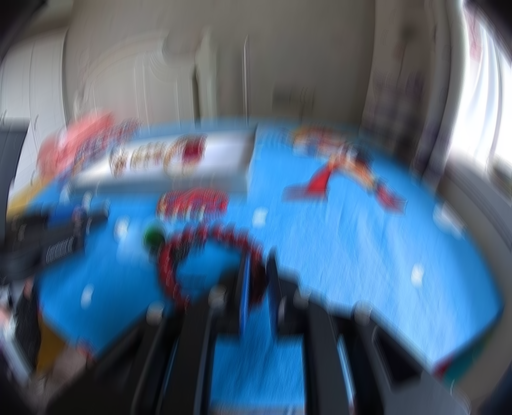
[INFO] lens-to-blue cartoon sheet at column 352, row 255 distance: 0.14m
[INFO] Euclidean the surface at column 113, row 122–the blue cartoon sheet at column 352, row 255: 1.51m
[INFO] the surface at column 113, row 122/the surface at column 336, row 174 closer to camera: the surface at column 336, row 174
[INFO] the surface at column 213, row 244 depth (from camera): 0.15m
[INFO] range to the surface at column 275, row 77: 0.70m
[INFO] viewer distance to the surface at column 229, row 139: 0.32m
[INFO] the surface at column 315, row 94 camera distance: 0.69m
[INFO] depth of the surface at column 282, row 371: 0.07m
